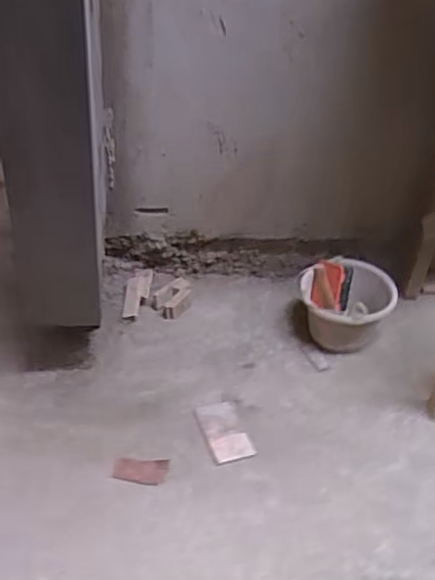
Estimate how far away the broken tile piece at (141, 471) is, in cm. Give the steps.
Opposite edges: (112, 470), (168, 473)
Actual size ≈ 11.6 cm
Apparent size = √((168 - 112)² + (473 - 470)²) = 56 px
Focal length ≈ 650 px
Depth = focal length × actual size / apparent size = 650 × 11.6 / 56 = 134.6 cm
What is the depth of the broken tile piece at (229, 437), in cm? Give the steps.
Opposite edges: (212, 403), (237, 462)
Actual size ≈ 14.3 cm
Apparent size = √((237 - 212)² + (462 - 403)²) = 64 px
Depth = focal length × actual size / apparent size = 650 × 14.3 / 64 = 145.2 cm
